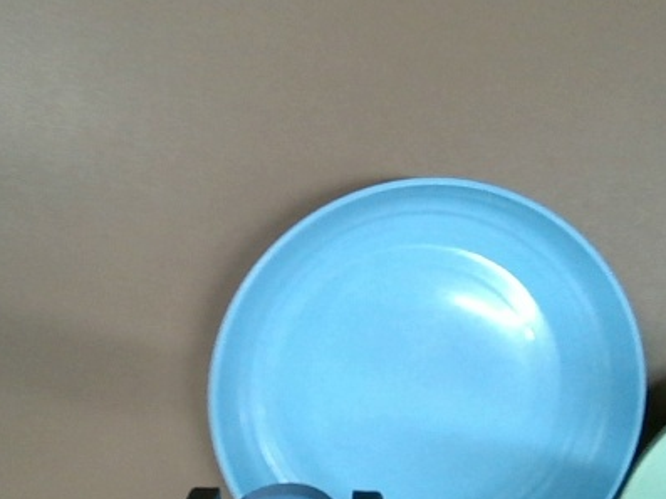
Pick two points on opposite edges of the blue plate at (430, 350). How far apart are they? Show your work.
Actual size ≈ 19.3 cm
Opposite edges: (242, 287), (631, 456)
Apparent size = √((631 − 242)² + (456 − 287)²) = 424 px
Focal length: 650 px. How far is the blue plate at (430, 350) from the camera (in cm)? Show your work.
Distance = focal length × actual size ÷ apparent size = 650 × 19.3 ÷ 424 = 29.6 cm
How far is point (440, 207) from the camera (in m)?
0.29
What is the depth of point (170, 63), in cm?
29.6
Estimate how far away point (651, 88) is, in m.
0.30
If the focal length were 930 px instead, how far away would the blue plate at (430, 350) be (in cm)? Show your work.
Distance = focal length × actual size ÷ apparent size = 930 × 19.3 ÷ 424 = 42.3 cm
